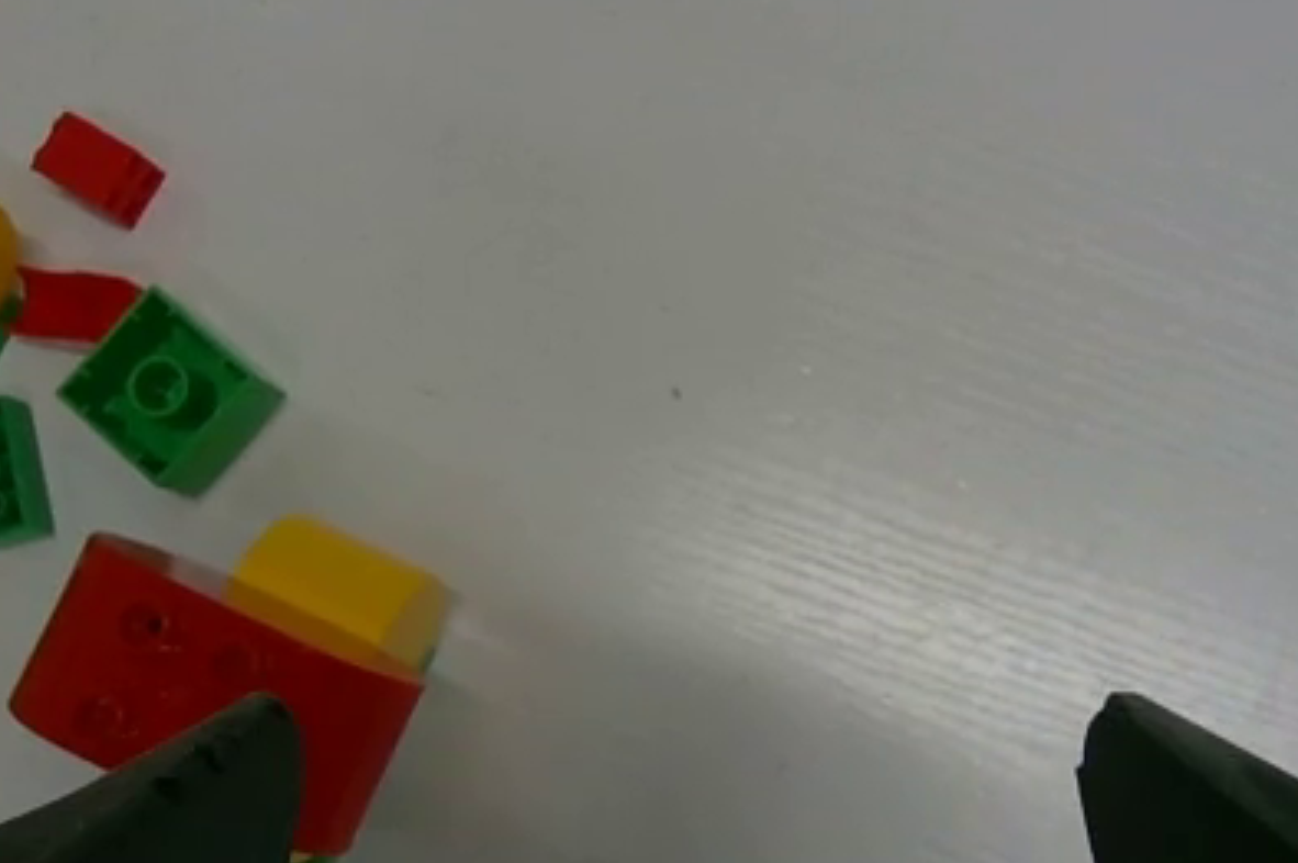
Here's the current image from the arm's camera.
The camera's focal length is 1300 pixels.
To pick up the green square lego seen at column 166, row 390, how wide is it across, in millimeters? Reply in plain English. From the image, the width of the green square lego seen at column 166, row 390 is estimated at 36 millimeters.
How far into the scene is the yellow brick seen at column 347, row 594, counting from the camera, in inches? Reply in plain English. The depth of the yellow brick seen at column 347, row 594 is 9.6 inches.
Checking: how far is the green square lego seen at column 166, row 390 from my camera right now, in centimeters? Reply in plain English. From where the picture was taken, the green square lego seen at column 166, row 390 is about 28.3 centimeters away.
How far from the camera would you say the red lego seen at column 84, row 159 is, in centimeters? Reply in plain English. From the lens, the red lego seen at column 84, row 159 is about 28.6 centimeters away.
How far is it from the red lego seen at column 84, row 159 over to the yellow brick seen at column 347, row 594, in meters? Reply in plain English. The Euclidean distance from the red lego seen at column 84, row 159 to the yellow brick seen at column 347, row 594 measures 0.126 meters.
